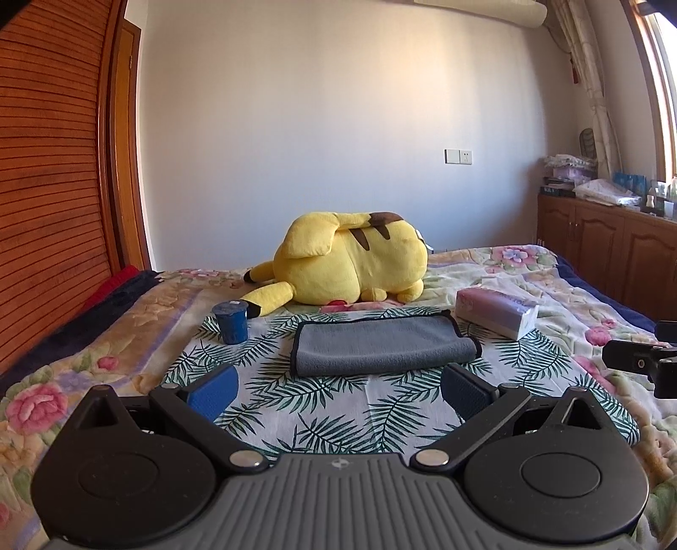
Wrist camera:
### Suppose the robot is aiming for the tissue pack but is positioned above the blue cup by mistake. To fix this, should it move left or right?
right

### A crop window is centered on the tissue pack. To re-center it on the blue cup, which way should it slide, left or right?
left

